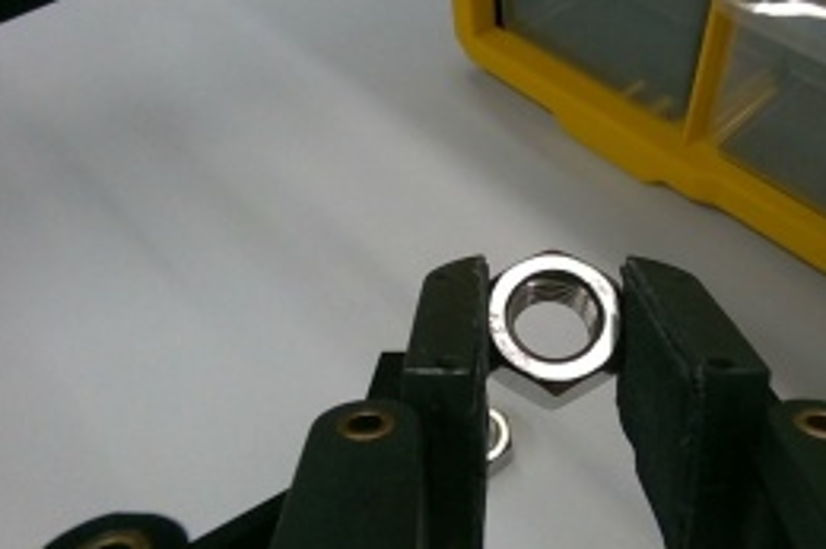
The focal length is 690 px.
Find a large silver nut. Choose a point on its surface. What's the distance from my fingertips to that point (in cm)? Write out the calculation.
Where the fingertips would meet: at (551, 312), depth ≈ 11.2 cm
Large silver nut: at (551, 277), depth ≈ 9.6 cm
Ahead = object depth - fingertip depth = 9.6 - 11.2 = -1.6 cm
Right of the fingertips ≈ -0.1 cm
Down from the fingertips ≈ -0.6 cm
Distance = √(ahead² + right² + down²) = √((-1.6)² + (-0.1)² + (-0.6)²) = 1.7 cm
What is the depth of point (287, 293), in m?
0.28
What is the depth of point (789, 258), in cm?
27.4
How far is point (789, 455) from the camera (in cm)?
6.4
